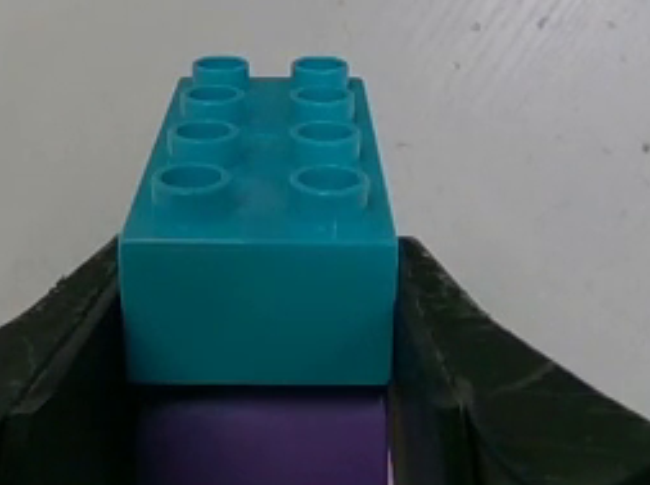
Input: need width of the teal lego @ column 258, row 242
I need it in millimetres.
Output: approx. 31 millimetres
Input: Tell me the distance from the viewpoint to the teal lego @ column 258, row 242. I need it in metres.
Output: approx. 0.113 metres
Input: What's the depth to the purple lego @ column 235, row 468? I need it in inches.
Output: approx. 4.9 inches
